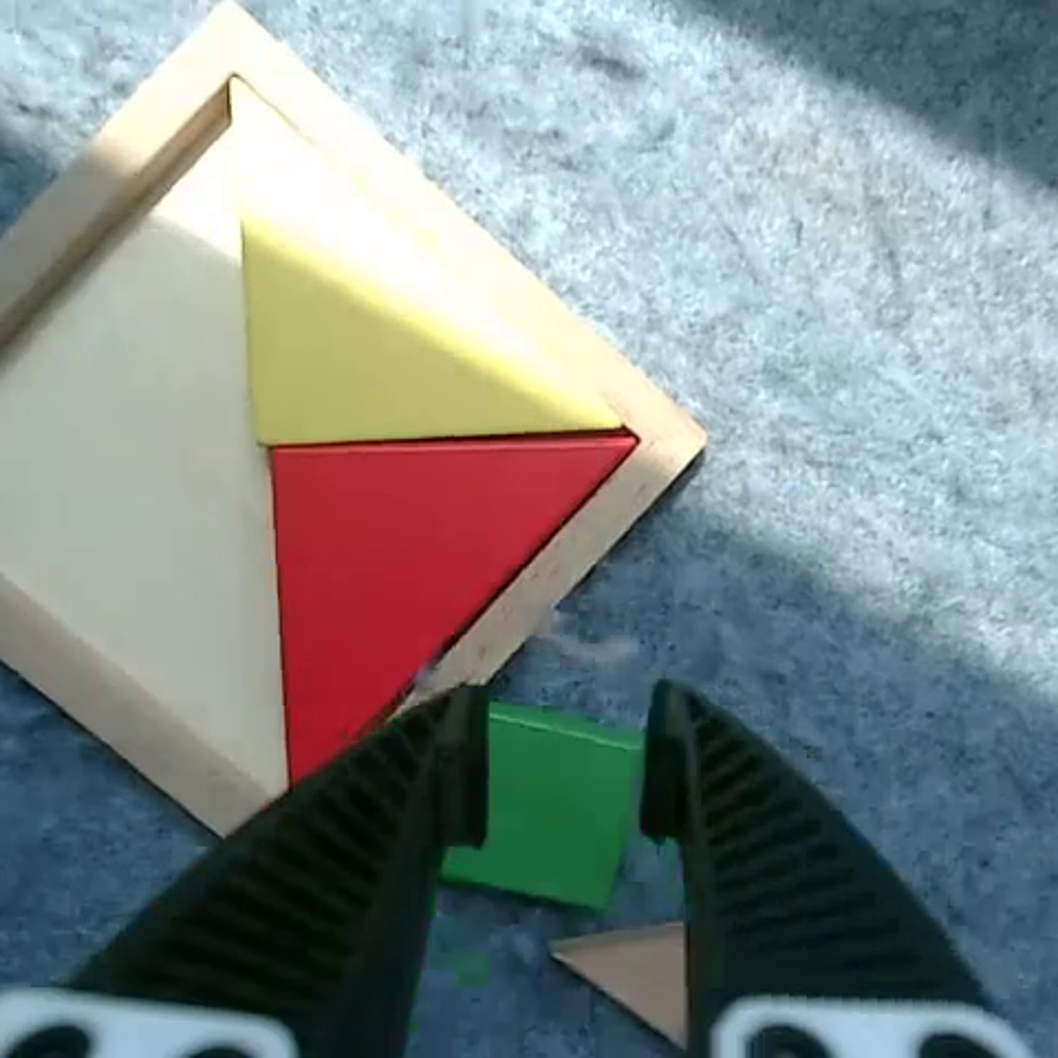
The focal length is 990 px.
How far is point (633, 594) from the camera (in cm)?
19.7
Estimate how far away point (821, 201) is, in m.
0.196
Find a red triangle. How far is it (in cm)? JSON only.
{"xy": [400, 538], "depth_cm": 18.5}
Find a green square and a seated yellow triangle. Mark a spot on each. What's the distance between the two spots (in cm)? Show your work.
Green square: pixel (565, 772), depth ≈ 18.9 cm
Seated yellow triangle: pixel (375, 347), depth ≈ 18.4 cm
Difference in the image plane ≈ 8.7 cm
Depth difference = 18.9 − 18.4 = 0.5 cm
Distance = √(difference in the image plane² + depth difference²) = √(8.7² + 0.5²) = 8.7 cm
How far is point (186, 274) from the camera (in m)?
0.188
